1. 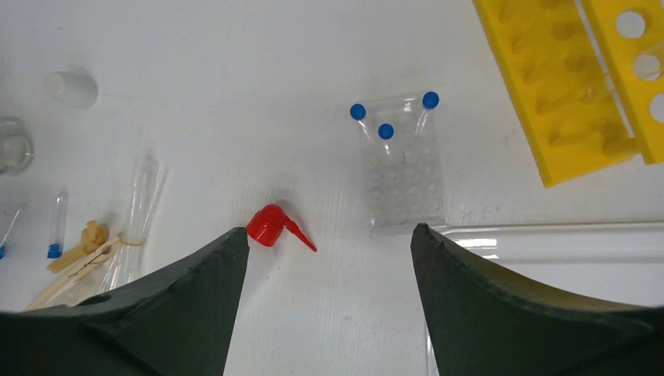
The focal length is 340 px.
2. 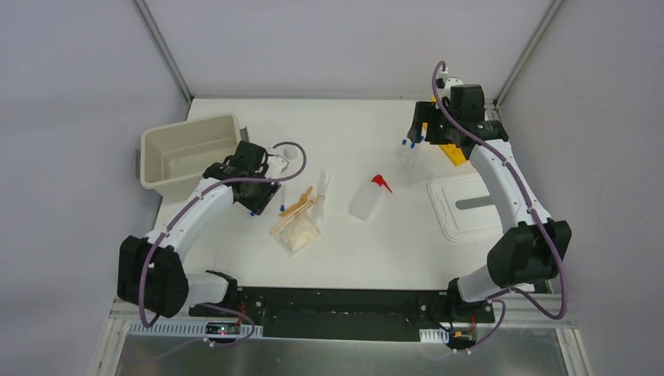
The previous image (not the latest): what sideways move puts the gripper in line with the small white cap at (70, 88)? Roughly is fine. left: 0.31 m
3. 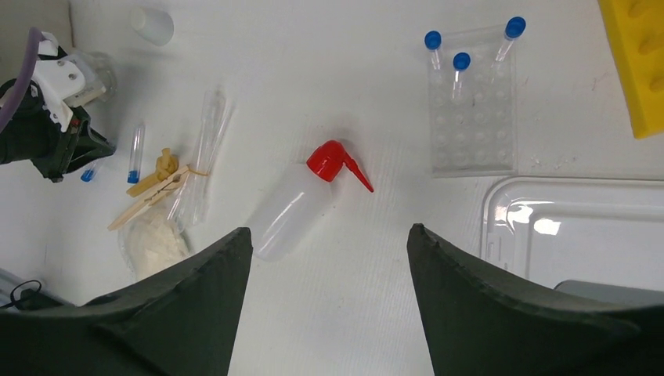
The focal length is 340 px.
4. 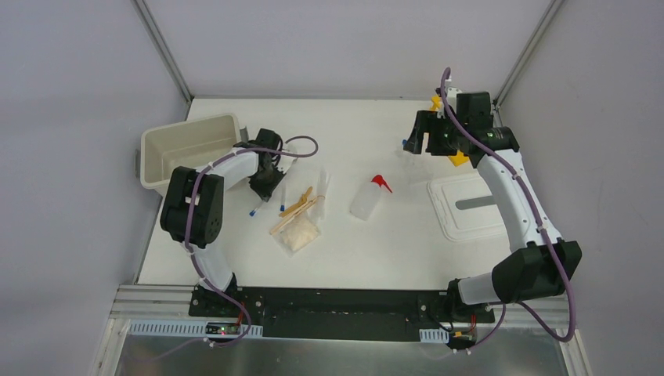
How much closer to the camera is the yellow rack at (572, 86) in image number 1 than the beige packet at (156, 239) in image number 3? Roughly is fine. 0.15 m
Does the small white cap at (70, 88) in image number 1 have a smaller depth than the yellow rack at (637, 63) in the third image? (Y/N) N
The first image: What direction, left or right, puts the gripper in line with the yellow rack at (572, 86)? right
